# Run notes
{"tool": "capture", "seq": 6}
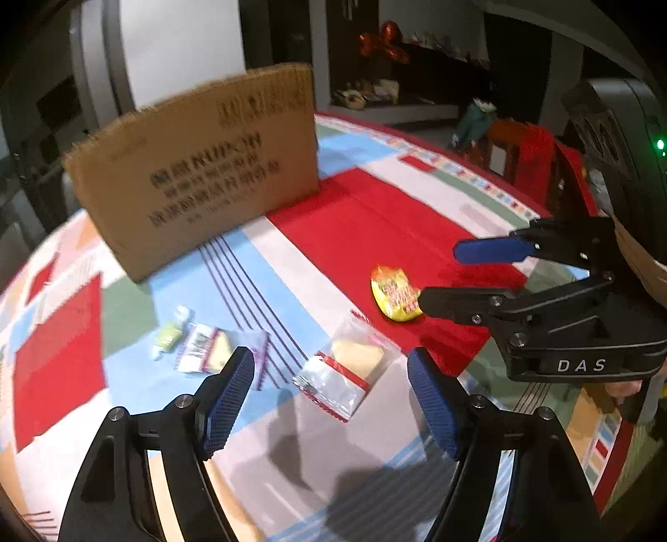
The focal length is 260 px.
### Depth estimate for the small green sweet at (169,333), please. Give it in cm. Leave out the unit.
16.8

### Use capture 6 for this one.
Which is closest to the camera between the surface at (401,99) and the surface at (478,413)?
surface at (478,413)

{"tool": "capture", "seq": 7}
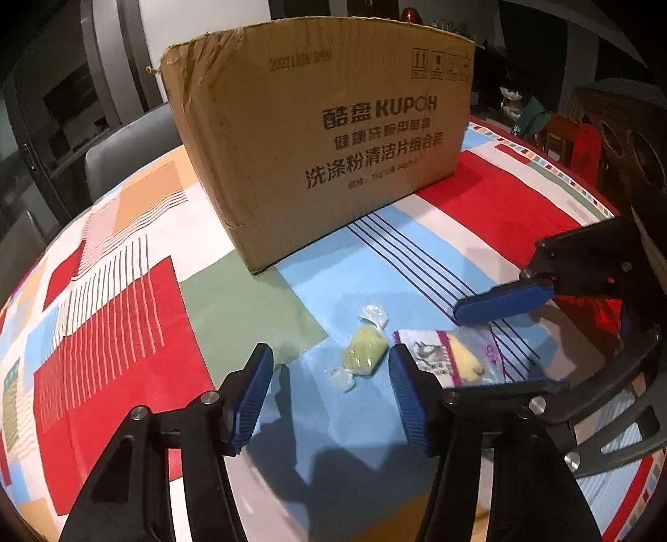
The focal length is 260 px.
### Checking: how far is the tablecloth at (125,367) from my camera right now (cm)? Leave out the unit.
13.6

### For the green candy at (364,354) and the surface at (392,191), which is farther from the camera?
surface at (392,191)

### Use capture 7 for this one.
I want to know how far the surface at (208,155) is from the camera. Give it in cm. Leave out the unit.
9.9

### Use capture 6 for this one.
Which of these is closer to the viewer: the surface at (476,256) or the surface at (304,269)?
surface at (476,256)

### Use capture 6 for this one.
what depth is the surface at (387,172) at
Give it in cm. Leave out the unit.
32.7

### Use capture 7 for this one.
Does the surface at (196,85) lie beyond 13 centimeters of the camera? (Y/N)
N

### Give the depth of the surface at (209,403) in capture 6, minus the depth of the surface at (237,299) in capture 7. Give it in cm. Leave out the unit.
-9.3

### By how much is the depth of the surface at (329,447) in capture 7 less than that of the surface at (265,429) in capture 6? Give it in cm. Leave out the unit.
2.8

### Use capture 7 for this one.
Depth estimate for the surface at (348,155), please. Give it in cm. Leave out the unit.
14.7

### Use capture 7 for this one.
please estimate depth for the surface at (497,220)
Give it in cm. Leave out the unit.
19.3

